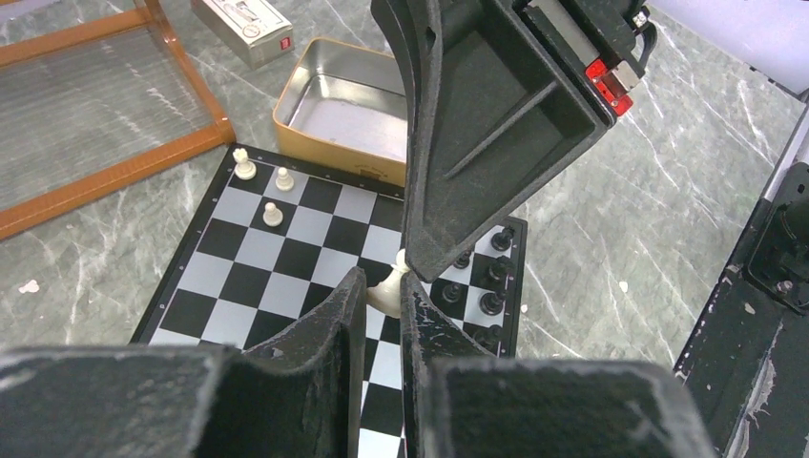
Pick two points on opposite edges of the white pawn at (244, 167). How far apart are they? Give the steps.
Real size: about 2.9 cm
Edge pixels: (243, 148), (246, 180)
Apparent size = sqrt((246 - 243)^2 + (180 - 148)^2) = 32 px
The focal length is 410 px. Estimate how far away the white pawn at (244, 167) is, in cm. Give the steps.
Distance = focal length * real size / apparent size = 410 * 2.9 / 32 = 37.2 cm
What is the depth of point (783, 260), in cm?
41.5
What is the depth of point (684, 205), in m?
0.442
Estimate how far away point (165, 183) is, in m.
0.365
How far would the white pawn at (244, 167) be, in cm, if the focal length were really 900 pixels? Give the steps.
Distance = focal length * real size / apparent size = 900 * 2.9 / 32 = 81.6 cm
